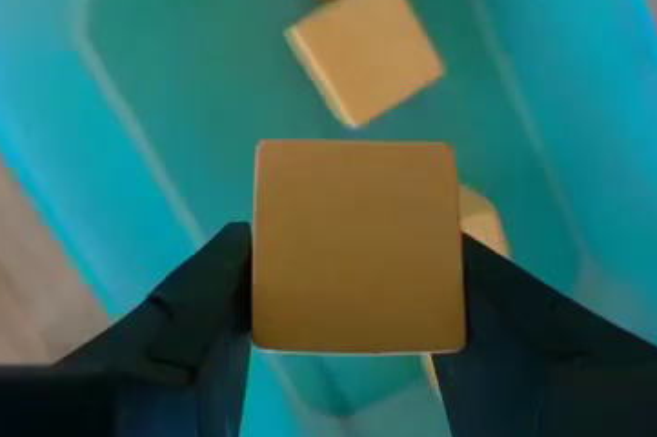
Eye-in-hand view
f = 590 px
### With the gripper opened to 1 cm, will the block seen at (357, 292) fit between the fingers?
nope

